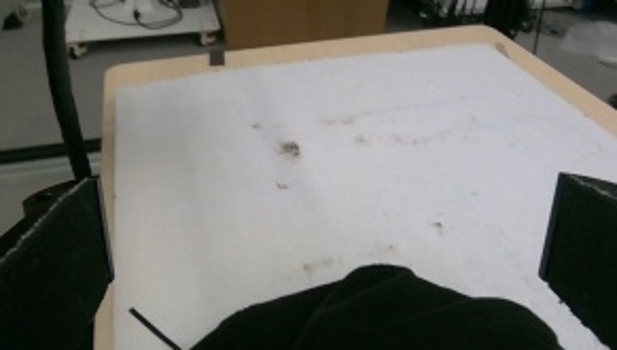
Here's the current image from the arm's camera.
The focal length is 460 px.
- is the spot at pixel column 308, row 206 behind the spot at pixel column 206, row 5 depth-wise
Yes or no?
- No
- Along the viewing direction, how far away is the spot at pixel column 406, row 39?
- 69.1 cm
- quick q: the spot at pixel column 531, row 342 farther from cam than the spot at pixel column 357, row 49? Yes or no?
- No
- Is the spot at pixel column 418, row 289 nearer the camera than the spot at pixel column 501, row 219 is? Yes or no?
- Yes
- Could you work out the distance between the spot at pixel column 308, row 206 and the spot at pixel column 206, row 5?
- 200.0 cm
